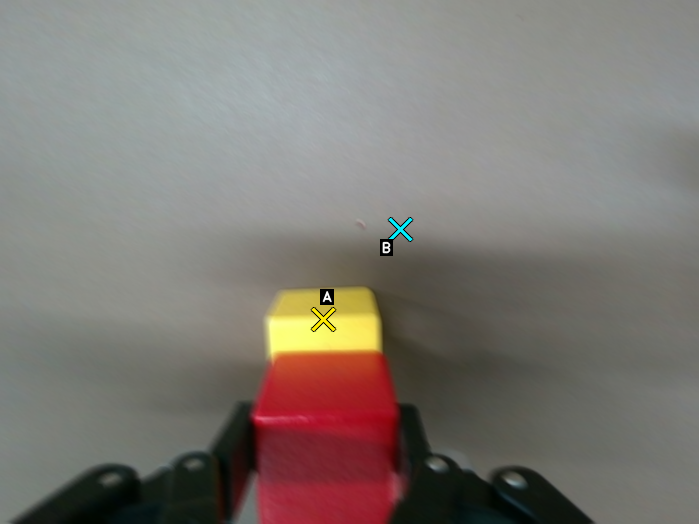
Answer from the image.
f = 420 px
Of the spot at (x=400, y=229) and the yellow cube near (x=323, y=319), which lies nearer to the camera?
The yellow cube near (x=323, y=319) is closer to the camera.
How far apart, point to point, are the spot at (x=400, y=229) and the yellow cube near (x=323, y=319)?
approx 68 mm
